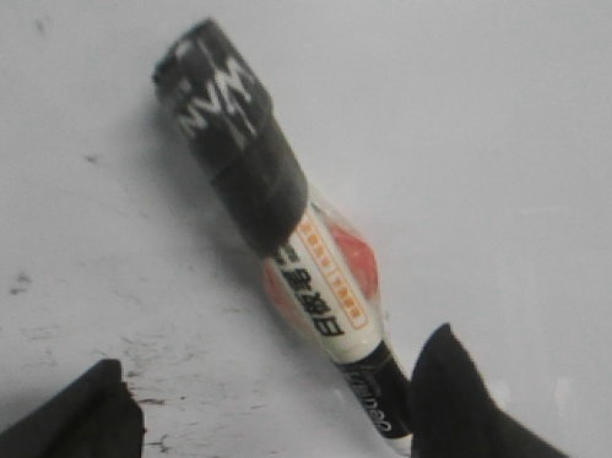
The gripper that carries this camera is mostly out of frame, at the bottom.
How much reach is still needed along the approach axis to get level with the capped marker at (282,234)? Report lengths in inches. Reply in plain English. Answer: For the fingertips to be even with the capped marker at (282,234), the arm must advance 1.2 in.
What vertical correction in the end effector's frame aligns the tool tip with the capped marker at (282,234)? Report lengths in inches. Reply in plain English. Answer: In gripper coordinates, the vertical correction needed to align with the capped marker at (282,234) is 1.3 in up.
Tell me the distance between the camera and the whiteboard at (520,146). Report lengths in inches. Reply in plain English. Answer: The whiteboard at (520,146) lies at roughly 6.1 in from the camera.
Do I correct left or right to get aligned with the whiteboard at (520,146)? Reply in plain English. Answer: To center on the whiteboard at (520,146), the arm must translate right.
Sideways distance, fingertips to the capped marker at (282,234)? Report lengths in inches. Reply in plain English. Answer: Seen from the wrist camera, the capped marker at (282,234) is offset from the fingertips by 0.1 in right.
